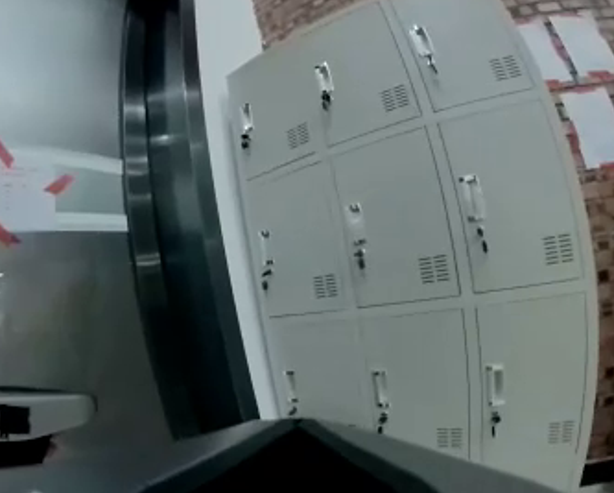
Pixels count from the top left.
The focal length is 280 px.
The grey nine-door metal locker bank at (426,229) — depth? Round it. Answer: ~64 cm
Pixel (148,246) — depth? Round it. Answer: ~79 cm
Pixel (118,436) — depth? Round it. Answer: ~56 cm
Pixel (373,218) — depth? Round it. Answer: ~69 cm
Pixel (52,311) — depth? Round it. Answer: ~53 cm
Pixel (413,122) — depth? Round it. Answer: ~65 cm
